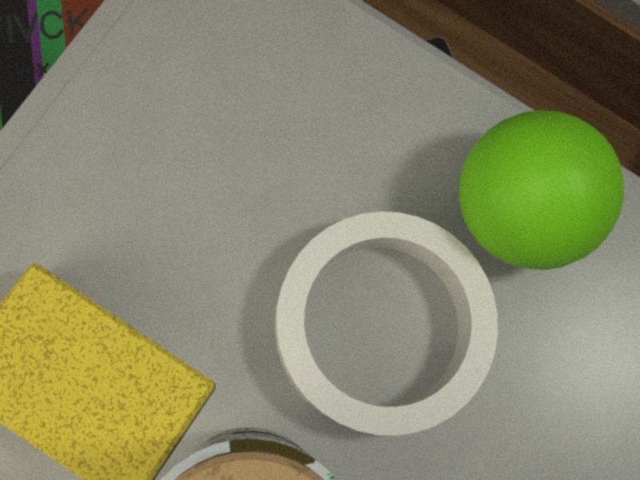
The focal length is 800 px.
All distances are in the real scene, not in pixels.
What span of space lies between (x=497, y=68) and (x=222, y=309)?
0.469 m

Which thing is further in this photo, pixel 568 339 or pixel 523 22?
pixel 523 22

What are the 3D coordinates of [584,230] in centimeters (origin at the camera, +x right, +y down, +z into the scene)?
(11.1, -0.4, 33.5)

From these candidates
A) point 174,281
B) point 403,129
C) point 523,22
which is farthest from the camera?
point 523,22

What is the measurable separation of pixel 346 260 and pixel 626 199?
148mm

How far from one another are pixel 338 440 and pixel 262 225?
0.108 meters

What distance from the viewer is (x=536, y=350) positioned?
1.265ft

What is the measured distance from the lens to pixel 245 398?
36.9 cm

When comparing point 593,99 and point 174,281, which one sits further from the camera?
point 593,99

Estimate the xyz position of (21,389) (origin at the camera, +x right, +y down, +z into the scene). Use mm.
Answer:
(-126, 63, 337)

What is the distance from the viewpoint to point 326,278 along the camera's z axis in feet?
1.258

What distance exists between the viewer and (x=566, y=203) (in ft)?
1.078

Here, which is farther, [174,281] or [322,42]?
[322,42]

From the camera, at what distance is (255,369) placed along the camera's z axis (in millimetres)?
372

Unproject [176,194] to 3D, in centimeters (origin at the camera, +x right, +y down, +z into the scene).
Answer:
(-6.9, -2.2, 38.5)

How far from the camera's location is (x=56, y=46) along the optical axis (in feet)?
2.392

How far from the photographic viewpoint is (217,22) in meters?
0.405

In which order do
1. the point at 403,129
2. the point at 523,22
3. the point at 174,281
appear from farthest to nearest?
1. the point at 523,22
2. the point at 403,129
3. the point at 174,281

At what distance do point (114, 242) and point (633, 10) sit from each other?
0.462 metres

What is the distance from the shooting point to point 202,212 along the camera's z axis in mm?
385

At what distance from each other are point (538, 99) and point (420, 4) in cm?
14.3

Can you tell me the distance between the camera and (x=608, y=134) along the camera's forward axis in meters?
0.744

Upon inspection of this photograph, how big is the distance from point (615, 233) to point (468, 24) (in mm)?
406
